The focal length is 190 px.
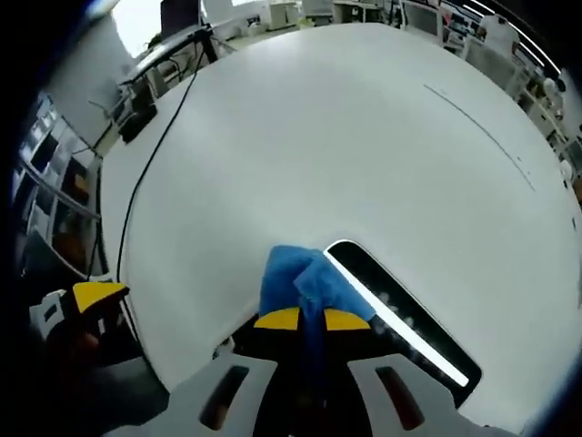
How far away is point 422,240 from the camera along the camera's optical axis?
0.147 metres

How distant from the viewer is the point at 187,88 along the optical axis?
27.9cm

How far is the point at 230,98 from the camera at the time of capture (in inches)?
9.46

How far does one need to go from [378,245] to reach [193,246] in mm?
167

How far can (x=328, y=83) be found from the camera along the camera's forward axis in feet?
0.773

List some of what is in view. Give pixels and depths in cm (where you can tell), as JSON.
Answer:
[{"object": "black cable", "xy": [145, 170]}, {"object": "mirror", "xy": [400, 319]}, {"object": "blue cleaning cloth", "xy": [300, 282], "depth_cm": 10.6}]

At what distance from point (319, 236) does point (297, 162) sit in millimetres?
77

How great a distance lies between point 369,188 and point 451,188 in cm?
10.1

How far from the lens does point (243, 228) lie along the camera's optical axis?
163 mm

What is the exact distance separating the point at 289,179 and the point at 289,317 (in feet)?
0.406

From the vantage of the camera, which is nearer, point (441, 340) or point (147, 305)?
point (441, 340)

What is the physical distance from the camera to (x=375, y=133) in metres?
0.191

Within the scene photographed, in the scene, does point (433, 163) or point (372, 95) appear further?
point (372, 95)

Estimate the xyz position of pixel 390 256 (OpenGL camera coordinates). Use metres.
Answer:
(0.071, -0.027, -0.145)

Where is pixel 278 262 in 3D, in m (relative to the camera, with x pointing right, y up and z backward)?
(-0.015, -0.024, -0.115)

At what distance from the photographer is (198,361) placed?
0.123 m

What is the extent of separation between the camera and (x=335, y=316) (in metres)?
0.095

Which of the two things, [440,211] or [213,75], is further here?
[213,75]
